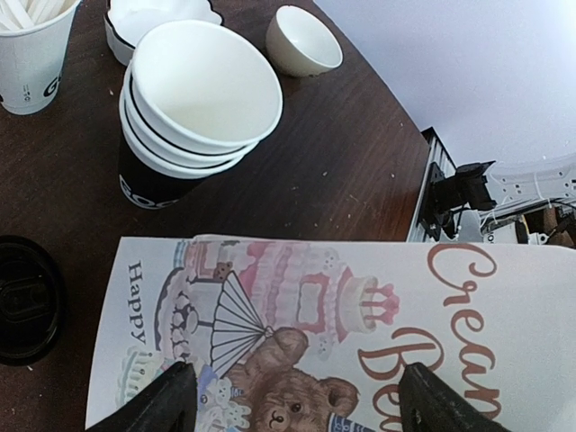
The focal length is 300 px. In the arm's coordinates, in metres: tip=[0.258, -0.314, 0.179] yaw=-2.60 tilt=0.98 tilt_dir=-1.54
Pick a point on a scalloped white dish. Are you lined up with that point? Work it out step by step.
Scalloped white dish: pixel (130, 18)
Where the gripper would land if it went straight down: (175, 351)
Error right in the image ≈ -0.131 m
Error up in the image ≈ 0.325 m
Image right, in the arm's axes = (cos(yaw), sin(yaw)) = (cos(-2.60), sin(-2.60)) = (-0.857, -0.516)
Image up, in the arm's axes = (-sin(yaw), cos(yaw)) = (0.516, -0.857)
Move = error right * image right + error up * image up = -0.131 * (-0.857, -0.516) + 0.325 * (0.516, -0.857) = (0.280, -0.211) m
New position = tip + move = (0.258, -0.314) + (0.280, -0.211) = (0.538, -0.525) m
Length of the move = sqrt(0.280^2 + (-0.211)^2) = 0.351 m
Lined up (within 0.02 m)? 0.351 >= 0.02, so no
